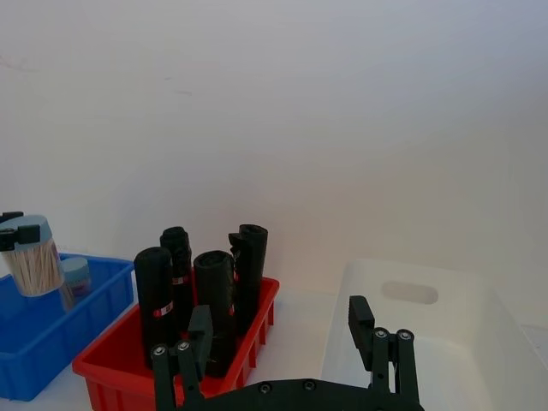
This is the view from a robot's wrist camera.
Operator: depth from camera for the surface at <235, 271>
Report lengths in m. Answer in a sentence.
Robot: In camera coordinates, the surface at <235, 271> has a depth of 0.484 m.
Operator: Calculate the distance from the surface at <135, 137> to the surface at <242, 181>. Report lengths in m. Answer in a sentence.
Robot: The direct distance between the surface at <135, 137> and the surface at <242, 181> works out to 0.222 m.
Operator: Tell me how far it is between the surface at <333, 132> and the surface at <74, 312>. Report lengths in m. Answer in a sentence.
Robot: Measured in 3D, the distance from the surface at <333, 132> to the surface at <74, 312> is 0.443 m.
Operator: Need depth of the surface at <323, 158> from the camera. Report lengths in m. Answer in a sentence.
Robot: From the lens, the surface at <323, 158> is about 0.532 m away.
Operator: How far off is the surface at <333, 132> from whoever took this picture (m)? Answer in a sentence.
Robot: Relative to the camera, the surface at <333, 132> sits at a depth of 0.514 m.
